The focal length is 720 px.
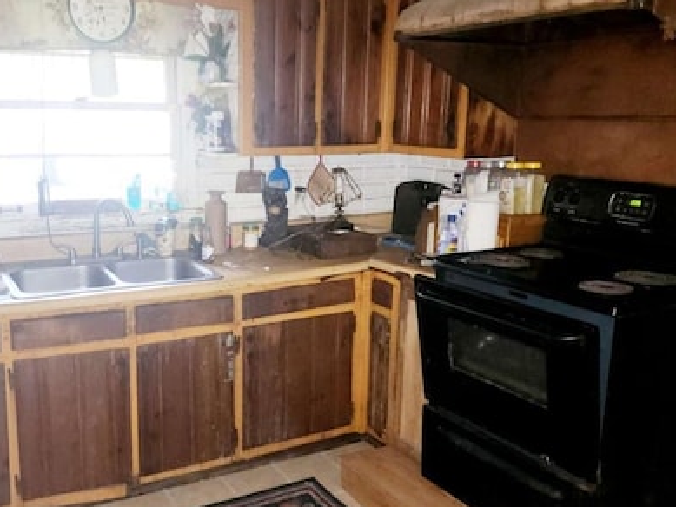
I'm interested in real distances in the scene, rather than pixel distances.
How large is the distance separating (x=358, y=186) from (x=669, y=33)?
1.93 m

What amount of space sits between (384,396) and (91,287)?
1.33m

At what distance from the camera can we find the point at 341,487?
2.92m

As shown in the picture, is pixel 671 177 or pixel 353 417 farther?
pixel 353 417

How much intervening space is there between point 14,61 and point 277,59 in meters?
1.09

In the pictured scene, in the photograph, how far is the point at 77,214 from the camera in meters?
3.05

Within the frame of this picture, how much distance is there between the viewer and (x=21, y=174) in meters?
2.94

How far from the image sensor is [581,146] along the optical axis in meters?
2.88

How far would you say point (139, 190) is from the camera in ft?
10.4

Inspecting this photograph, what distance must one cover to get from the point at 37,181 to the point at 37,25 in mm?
640

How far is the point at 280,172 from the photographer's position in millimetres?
3508

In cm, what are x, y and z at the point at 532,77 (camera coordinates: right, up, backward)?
(77, 70, -302)

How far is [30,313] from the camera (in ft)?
7.91

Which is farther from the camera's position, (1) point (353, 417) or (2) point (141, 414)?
(1) point (353, 417)

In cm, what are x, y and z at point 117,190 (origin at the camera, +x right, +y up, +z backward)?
(-99, 28, -317)

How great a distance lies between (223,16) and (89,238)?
112cm

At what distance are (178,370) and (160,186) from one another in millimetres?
935

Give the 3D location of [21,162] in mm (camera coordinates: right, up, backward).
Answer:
(-1324, 383, -2929)

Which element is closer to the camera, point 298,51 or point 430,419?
point 430,419

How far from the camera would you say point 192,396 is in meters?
2.80

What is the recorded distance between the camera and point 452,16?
251 cm
